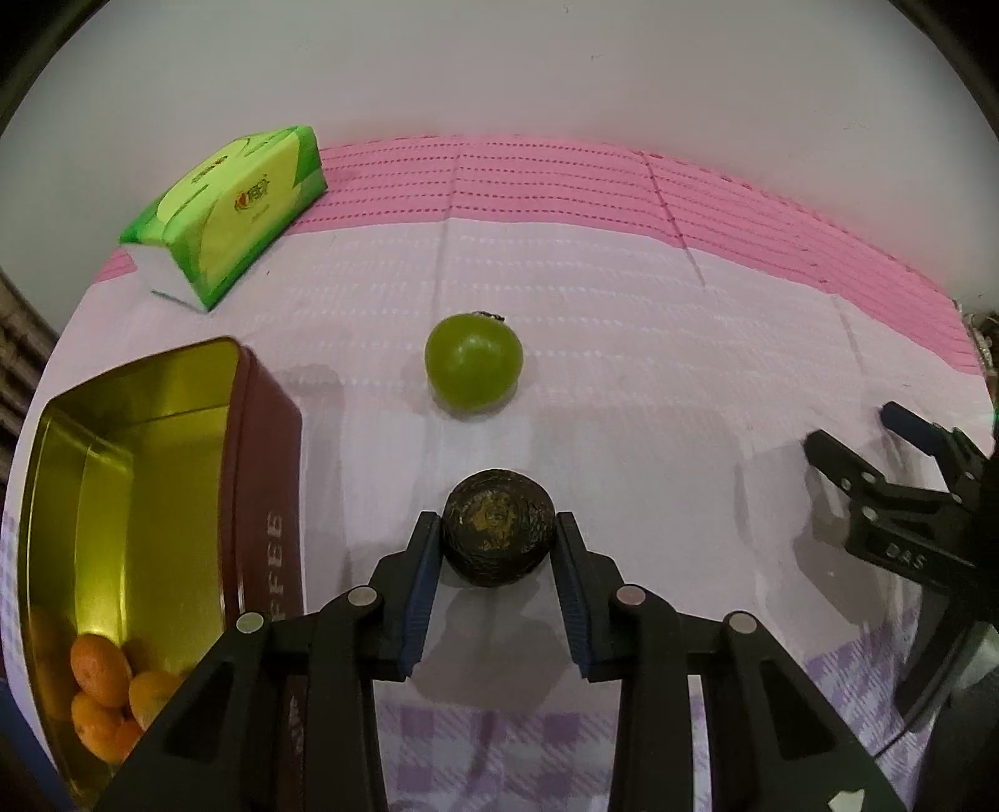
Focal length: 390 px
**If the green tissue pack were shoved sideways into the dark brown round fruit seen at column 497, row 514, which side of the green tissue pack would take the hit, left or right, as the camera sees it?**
right

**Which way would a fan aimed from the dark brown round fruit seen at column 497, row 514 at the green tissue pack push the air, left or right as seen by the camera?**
left

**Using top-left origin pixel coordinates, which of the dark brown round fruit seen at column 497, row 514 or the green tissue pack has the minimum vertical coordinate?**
the green tissue pack

